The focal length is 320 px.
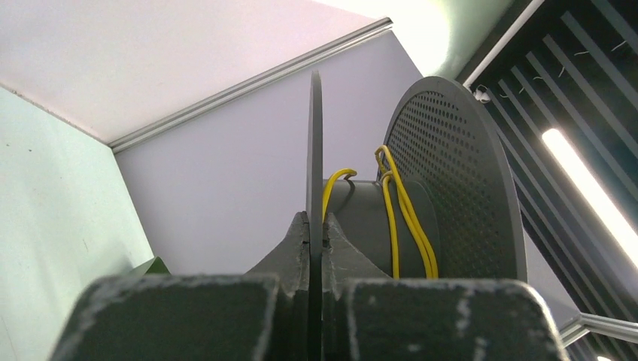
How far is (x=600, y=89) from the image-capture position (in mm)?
1640

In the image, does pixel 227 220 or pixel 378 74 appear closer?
pixel 227 220

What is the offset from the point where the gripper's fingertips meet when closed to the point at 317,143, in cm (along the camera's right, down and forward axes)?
(0.0, -3.2, -3.7)

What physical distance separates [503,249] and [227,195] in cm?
87.8

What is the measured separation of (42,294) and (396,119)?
0.529 metres

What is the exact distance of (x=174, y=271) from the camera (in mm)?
865

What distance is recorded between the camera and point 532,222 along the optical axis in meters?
2.442

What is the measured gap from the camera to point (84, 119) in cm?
78.8

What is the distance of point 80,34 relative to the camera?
596 mm

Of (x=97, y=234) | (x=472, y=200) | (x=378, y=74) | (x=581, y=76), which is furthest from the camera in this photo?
(x=581, y=76)

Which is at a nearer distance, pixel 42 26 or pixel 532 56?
pixel 42 26

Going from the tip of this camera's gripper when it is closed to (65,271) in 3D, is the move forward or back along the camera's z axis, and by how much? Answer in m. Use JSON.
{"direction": "forward", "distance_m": 0.356}

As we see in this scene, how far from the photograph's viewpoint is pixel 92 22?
0.588m

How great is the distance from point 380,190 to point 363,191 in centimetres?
1.1

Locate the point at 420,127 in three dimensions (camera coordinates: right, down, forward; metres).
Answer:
(0.055, -0.030, 0.179)

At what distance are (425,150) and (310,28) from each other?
85.8 cm

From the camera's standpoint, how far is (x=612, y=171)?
177.8 cm

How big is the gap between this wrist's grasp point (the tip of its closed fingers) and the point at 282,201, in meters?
0.780

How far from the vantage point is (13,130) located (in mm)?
552

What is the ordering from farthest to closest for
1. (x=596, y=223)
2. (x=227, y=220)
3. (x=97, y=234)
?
(x=596, y=223) > (x=227, y=220) > (x=97, y=234)

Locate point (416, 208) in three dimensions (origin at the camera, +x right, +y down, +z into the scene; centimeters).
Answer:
(5.0, 1.5, 16.9)

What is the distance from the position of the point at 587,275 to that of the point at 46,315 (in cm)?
284.1

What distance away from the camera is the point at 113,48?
65.8cm

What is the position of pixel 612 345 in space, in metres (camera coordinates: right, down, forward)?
(2.136, 1.211, 2.364)

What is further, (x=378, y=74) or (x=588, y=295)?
(x=588, y=295)

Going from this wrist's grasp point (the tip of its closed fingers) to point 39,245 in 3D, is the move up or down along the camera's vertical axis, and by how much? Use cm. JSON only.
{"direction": "down", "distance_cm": 7.8}

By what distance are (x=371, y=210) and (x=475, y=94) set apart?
8.292 ft
